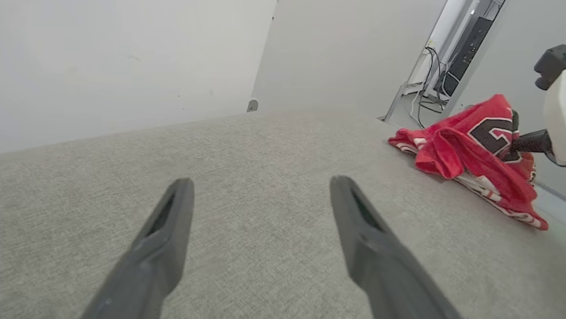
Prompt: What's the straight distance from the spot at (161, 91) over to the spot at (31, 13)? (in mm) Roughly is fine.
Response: 183

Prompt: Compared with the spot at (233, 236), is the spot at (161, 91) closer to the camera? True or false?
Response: False

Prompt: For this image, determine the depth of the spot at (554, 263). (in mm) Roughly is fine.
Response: 327

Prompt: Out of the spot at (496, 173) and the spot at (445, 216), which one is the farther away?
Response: spot at (496, 173)

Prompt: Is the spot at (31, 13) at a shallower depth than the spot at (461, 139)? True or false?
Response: True

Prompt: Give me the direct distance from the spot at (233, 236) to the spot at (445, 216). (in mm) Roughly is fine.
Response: 219

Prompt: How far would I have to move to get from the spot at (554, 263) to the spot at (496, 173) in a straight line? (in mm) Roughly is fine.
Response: 113

